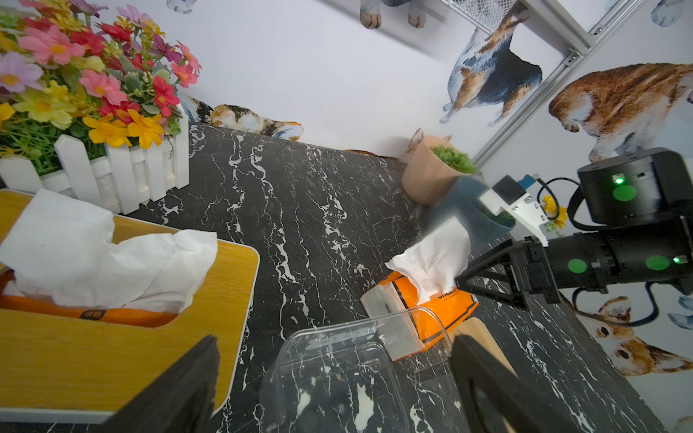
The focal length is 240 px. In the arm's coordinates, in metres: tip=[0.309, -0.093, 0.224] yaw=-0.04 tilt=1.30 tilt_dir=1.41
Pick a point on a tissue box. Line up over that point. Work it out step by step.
Tissue box: pixel (393, 295)
Where the gripper would land: (248, 424)
Gap right in the picture ≈ 0.150 m
Gap up in the picture ≈ 0.130 m
Picture right, in the arm's axes = (cos(yaw), sin(yaw)) = (cos(-0.04), sin(-0.04)) = (0.999, -0.040)
Picture up, in the arm's axes = (-sin(yaw), cos(yaw)) = (0.040, 0.999)
Move = gap right * picture right + gap up * picture up = 0.150 * (0.999, -0.040) + 0.130 * (0.040, 0.999) = (0.155, 0.124) m
New position = tip + move = (0.309, -0.093) + (0.155, 0.124) = (0.464, 0.031) m
Distance to move = sqrt(0.155^2 + 0.124^2) = 0.198 m
Lined up before the move (within 0.02 m)? 0.198 >= 0.02, so no
